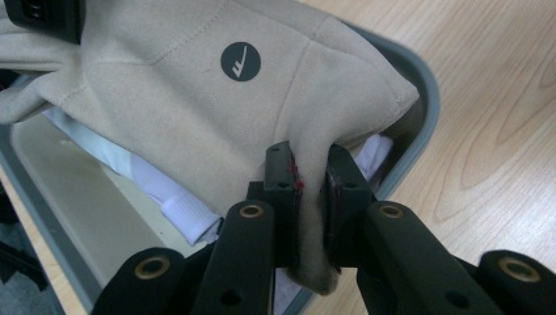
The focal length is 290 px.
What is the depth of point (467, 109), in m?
0.202
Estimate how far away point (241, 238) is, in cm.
6.2
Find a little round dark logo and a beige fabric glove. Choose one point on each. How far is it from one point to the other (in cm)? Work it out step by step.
Little round dark logo: pixel (240, 61), depth ≈ 14.6 cm
Beige fabric glove: pixel (193, 97), depth ≈ 14.7 cm
Difference across the image ≈ 3.1 cm
Depth difference = 14.7 - 14.6 = 0.1 cm
Total distance = √(difference across the image² + depth difference²) = √(3.1² + 0.1²) = 3.1 cm
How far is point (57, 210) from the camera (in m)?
0.187
